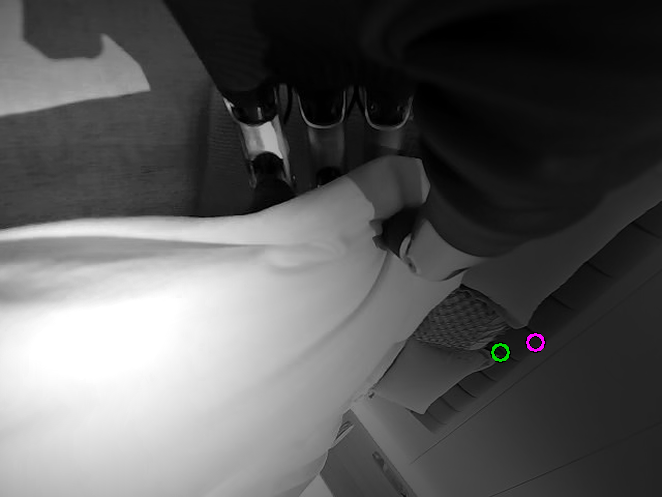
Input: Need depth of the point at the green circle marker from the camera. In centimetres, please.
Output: It's about 121.5 centimetres away.
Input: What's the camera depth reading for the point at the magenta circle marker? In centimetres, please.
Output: The depth is 115.8 centimetres.
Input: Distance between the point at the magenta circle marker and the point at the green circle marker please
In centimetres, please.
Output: roughly 12.3 centimetres
